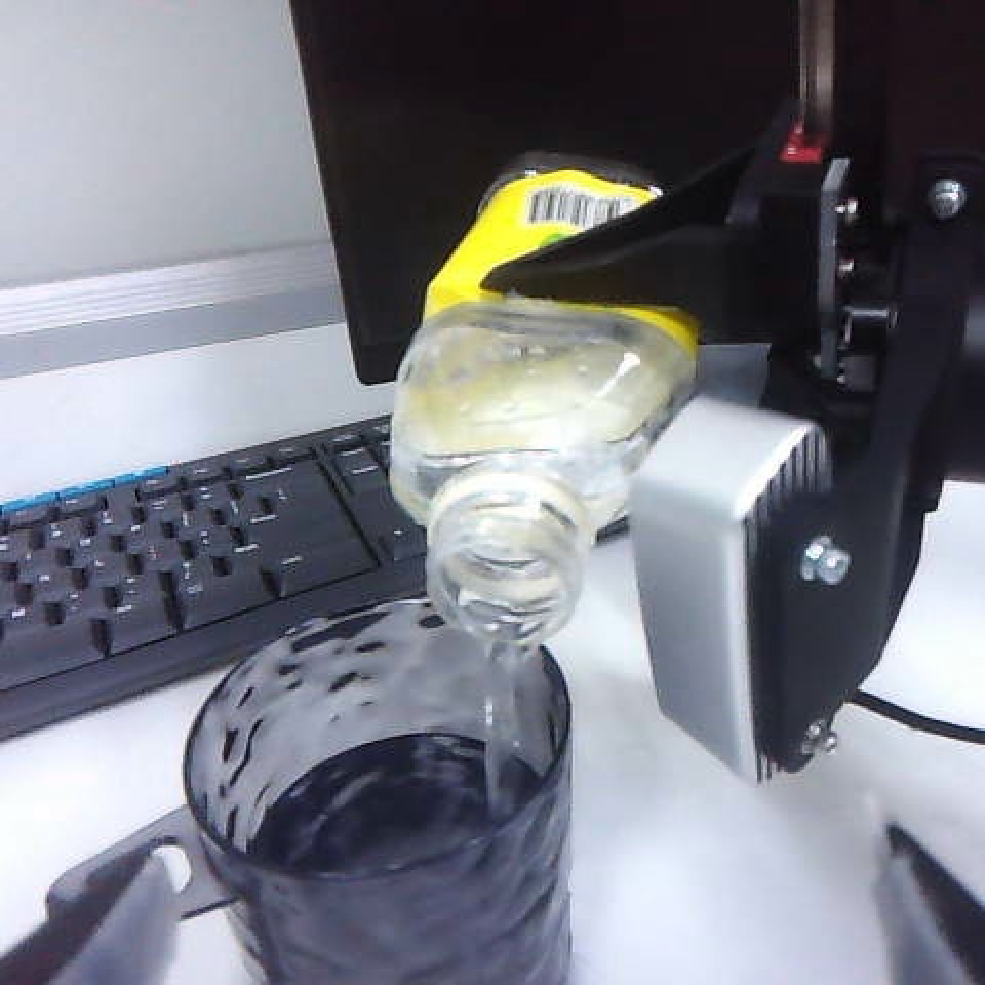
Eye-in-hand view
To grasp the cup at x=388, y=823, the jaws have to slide left.
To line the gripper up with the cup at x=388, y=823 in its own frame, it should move 1.9 inches left and 4.3 inches down.
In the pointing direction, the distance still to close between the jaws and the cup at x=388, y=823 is 4.0 inches.
